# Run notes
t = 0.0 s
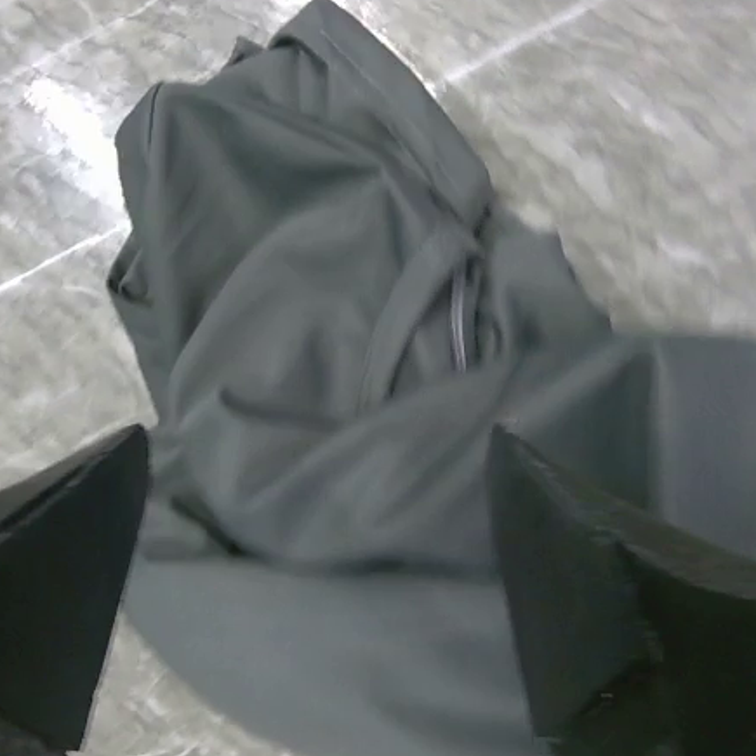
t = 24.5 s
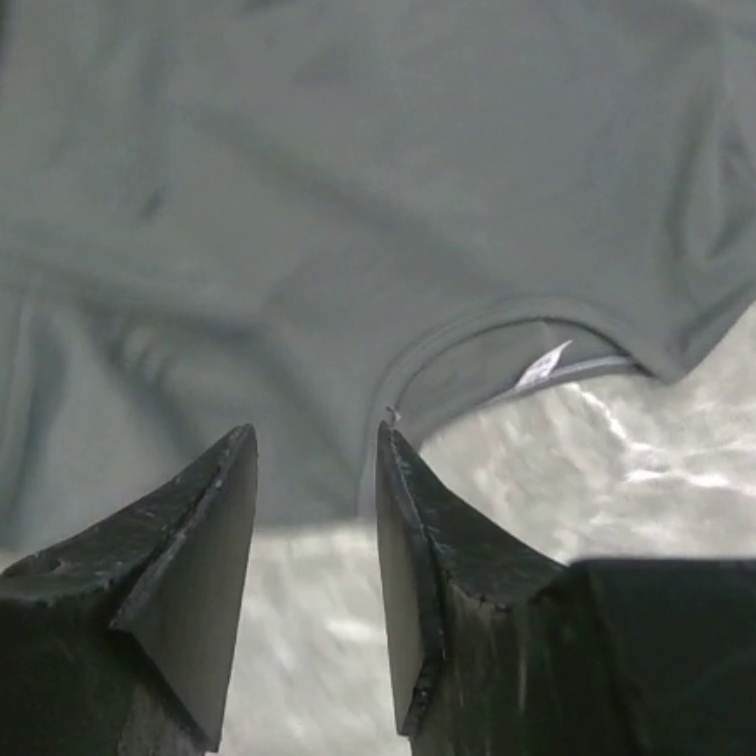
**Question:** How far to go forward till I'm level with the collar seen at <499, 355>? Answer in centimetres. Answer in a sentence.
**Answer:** Measured along the approach axis, the fingertips are short of the collar seen at <499, 355> by 13.9cm.

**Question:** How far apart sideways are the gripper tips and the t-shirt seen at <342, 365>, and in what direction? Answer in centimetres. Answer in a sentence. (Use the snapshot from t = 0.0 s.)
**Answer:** Taken left-right from the claw, the t-shirt seen at <342, 365> is located 0.6cm to the right.

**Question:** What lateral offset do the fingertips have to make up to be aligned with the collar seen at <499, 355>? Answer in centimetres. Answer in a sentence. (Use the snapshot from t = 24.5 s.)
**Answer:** Seen from the wrist camera, the collar seen at <499, 355> is offset from the fingertips by 8.4cm to the right.

